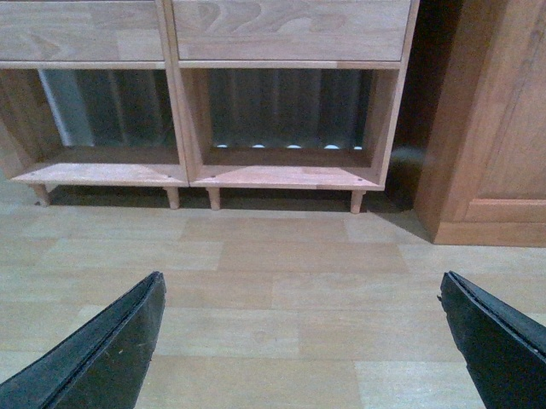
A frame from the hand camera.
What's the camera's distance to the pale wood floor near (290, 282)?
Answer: 0.845 metres.
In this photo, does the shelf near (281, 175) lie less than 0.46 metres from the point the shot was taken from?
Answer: No.
